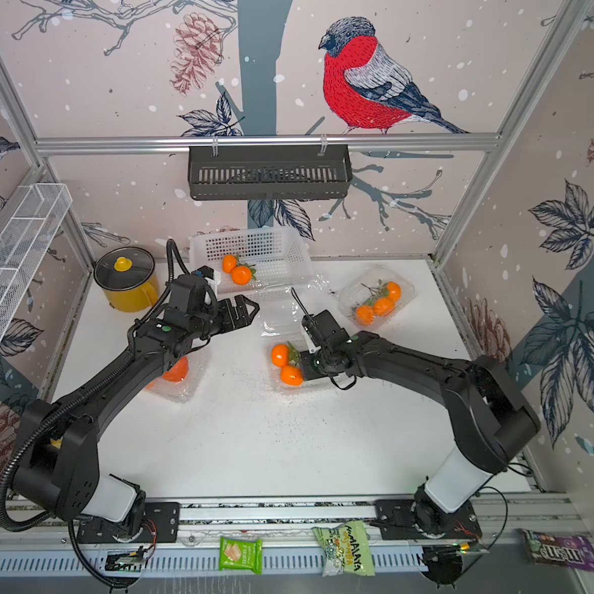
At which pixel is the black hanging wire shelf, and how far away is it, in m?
(215, 174), 0.955 m
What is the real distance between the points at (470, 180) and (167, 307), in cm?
94.4
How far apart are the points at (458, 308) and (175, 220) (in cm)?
94.3
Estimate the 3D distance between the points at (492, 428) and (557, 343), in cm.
46.6
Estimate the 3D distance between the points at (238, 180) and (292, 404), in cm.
64.1
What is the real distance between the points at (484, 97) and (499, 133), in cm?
10.8
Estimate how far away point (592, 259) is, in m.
0.68
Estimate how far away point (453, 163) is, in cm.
100.9
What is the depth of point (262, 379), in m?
0.96
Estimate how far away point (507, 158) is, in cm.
95.5
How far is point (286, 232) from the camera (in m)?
1.19
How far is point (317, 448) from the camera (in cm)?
84.5
